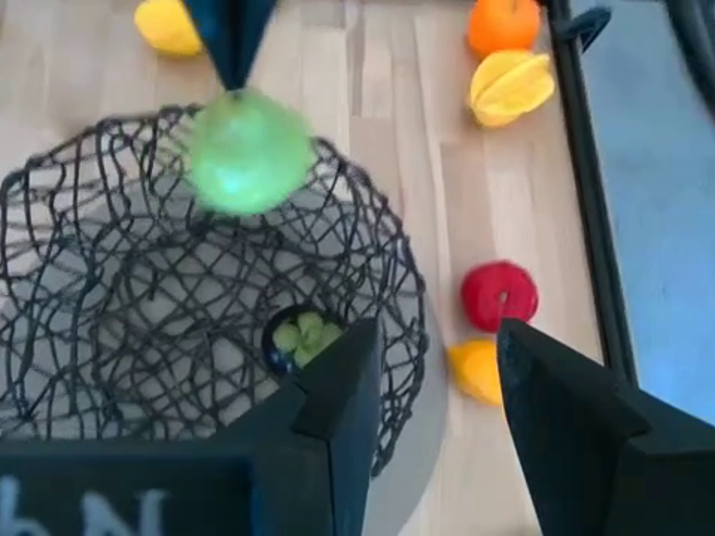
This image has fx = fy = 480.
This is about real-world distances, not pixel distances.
For the log: distance between the spot at (511, 270) and the spot at (502, 334)?
Answer: About 342 mm
How far off is the spot at (559, 253) from whoever took this picture?
Answer: About 490 mm
Depth reading at the spot at (276, 67)?
Answer: About 506 mm
Which one is deeper in the image, the spot at (592, 384) or the spot at (636, 194)?
Answer: The spot at (636, 194)
For this image, determine the depth of the spot at (502, 334).
Answer: About 95 mm
How far apart, point to point, are the spot at (559, 253) and the spot at (276, 67)?
Answer: About 353 mm
